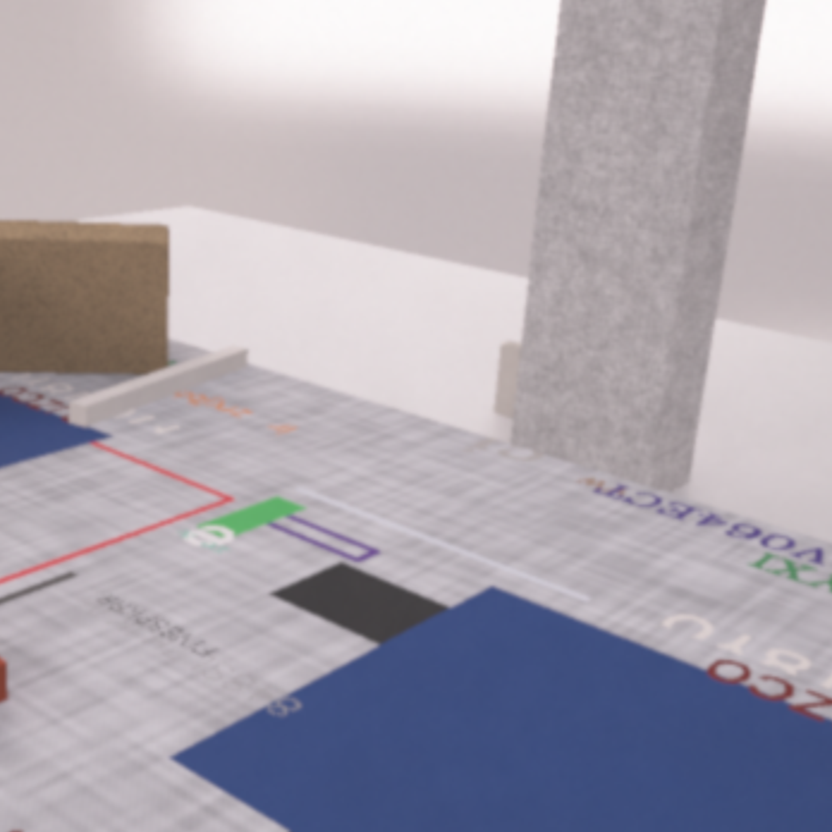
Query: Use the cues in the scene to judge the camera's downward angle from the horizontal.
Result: 18°.
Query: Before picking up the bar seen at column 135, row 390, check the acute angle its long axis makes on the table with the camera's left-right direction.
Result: 62°.
